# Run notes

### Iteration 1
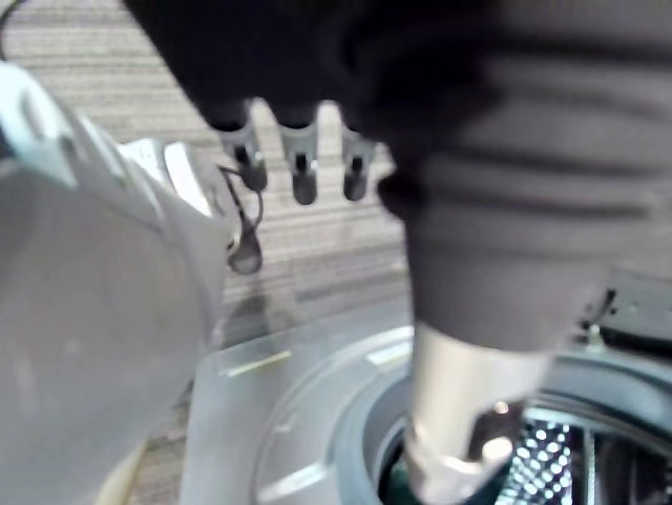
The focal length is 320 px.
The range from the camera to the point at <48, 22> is 46 cm.
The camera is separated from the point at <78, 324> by 10 cm.

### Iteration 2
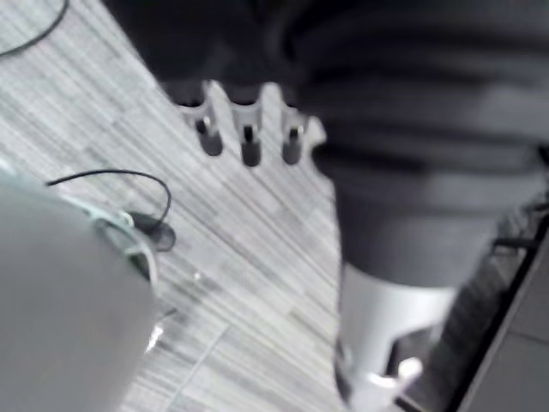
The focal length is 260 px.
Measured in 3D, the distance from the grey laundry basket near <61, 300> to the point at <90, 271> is 3 cm.
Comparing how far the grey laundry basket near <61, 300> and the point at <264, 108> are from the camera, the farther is the point at <264, 108>.
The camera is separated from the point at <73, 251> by 13 cm.
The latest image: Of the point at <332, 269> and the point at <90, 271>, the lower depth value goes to the point at <90, 271>.
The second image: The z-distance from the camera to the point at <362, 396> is 8 cm.
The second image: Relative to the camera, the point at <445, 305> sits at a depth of 6 cm.
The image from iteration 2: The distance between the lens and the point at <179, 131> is 57 cm.
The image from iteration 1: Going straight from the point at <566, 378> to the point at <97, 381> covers 44 cm.
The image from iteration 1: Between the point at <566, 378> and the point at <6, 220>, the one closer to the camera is the point at <6, 220>.
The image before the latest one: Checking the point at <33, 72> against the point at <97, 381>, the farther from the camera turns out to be the point at <33, 72>.
